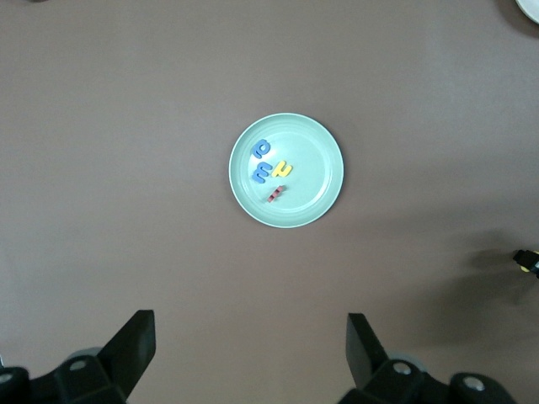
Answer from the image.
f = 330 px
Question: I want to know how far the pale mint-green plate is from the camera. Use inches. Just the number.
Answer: 22.7

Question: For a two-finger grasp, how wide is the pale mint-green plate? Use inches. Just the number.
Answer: 7.8

